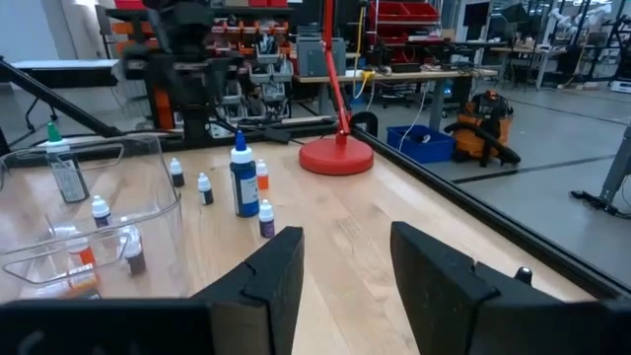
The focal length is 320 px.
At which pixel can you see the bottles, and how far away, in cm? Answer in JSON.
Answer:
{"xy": [267, 221], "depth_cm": 40.4}

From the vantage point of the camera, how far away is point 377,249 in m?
0.389

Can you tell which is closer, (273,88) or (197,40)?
(197,40)

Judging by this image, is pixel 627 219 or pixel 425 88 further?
pixel 425 88

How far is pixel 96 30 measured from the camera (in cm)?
436.8

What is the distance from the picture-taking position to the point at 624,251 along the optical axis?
178.4 cm

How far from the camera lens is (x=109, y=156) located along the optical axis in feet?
2.123

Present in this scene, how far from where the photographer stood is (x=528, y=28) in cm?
454.3

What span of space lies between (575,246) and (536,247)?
1.943 meters

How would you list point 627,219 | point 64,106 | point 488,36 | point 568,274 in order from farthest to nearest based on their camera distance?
point 488,36 → point 627,219 → point 64,106 → point 568,274

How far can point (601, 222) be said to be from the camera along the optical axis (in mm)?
2062

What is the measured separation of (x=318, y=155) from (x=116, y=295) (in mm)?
391

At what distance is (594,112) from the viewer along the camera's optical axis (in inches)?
171.73

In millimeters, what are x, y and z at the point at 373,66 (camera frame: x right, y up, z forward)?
(488, 974, 2772)

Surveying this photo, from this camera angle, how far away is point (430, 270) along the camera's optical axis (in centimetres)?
7.6

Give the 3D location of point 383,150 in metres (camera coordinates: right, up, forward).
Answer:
(0.141, 0.059, 0.681)

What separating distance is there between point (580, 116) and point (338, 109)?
509.0 cm

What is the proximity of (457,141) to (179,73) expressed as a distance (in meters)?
2.914
